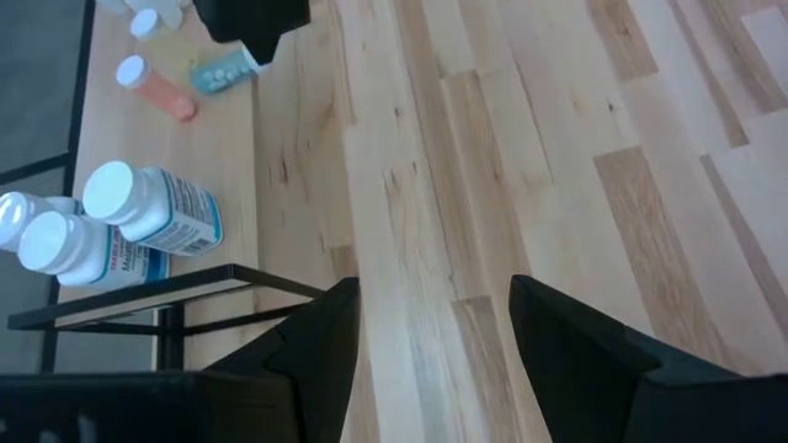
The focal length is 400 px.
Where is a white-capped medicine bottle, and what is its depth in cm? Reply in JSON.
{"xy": [22, 204], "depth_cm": 26.4}
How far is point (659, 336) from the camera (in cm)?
34.5
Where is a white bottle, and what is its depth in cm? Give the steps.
Position in the image: (163, 211)
Endpoints: (139, 243), (171, 175)
Size in the image = sqrt((171 - 139)^2 + (243 - 175)^2) = 75 px
Actual size ≈ 5.1 cm
Distance from the camera = focal length * actual size / size in the image = 400 * 5.1 / 75 = 27.2 cm
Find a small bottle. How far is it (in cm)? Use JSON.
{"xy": [138, 78], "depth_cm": 30.9}
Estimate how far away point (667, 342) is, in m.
0.34
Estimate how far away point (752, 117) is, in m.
0.38
